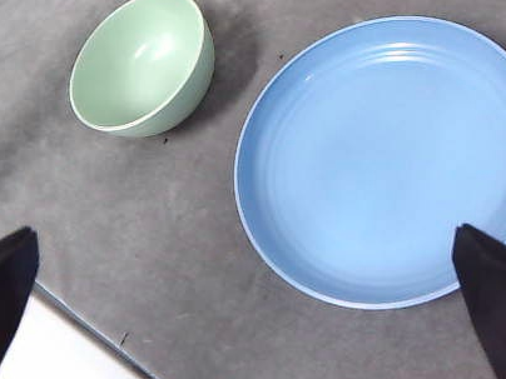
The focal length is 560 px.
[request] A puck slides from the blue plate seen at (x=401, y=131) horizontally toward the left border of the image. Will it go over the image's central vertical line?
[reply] Yes
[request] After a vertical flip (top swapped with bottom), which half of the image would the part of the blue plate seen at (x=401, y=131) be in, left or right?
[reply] Right
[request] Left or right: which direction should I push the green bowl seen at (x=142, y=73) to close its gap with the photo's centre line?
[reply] Right
